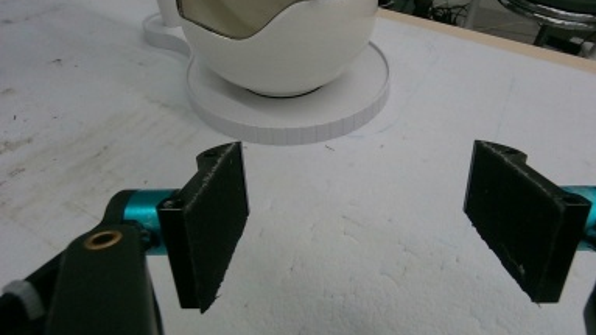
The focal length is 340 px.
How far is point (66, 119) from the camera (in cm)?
24.9
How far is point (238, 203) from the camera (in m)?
0.105
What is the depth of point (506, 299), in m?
0.165
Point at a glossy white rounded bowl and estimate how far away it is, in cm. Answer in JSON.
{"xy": [282, 61], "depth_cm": 20.2}
